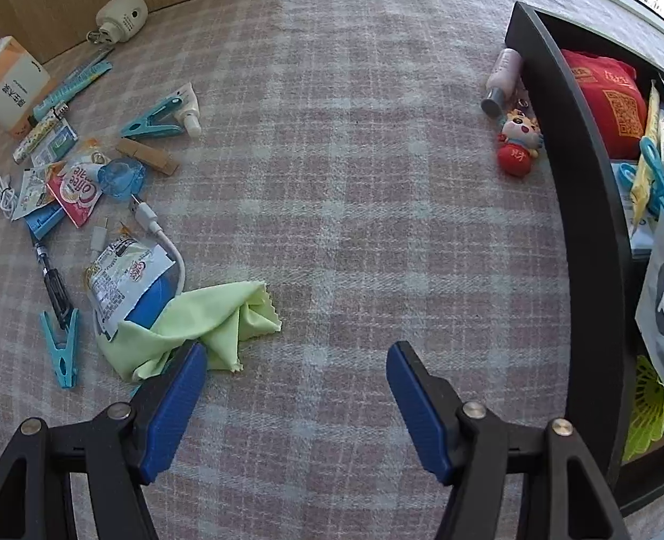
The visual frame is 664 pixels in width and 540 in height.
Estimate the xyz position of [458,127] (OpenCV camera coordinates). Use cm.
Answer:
(8.3, -8.9, 18.4)

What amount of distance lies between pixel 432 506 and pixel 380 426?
57mm

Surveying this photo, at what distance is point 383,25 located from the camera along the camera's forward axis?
21.5 centimetres

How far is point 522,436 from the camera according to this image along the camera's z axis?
2.71 inches

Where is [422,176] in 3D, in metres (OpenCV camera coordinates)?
(0.052, -0.052, 0.176)

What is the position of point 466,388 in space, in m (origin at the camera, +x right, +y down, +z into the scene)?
(0.069, 0.059, 0.148)

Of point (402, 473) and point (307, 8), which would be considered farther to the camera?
point (307, 8)

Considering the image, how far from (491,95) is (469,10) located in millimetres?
138

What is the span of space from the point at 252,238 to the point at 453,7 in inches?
11.11

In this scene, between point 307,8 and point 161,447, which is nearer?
point 161,447

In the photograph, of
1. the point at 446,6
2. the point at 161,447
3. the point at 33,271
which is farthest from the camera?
the point at 446,6

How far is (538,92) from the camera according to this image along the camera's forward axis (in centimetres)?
17.4

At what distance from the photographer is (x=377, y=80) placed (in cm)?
19.8

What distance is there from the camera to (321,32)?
0.708 feet

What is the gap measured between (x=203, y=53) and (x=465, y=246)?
0.835 feet

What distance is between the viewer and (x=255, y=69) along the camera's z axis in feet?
0.69

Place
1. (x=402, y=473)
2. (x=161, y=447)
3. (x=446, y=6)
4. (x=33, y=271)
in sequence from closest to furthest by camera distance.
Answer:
(x=161, y=447) → (x=402, y=473) → (x=33, y=271) → (x=446, y=6)

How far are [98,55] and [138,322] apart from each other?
32.5 cm

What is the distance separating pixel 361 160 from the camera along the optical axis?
0.599 ft

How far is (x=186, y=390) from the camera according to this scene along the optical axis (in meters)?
0.09

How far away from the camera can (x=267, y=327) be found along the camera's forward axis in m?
0.16

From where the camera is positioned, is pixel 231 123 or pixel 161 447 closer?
pixel 161 447

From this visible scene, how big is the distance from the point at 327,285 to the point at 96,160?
201 millimetres
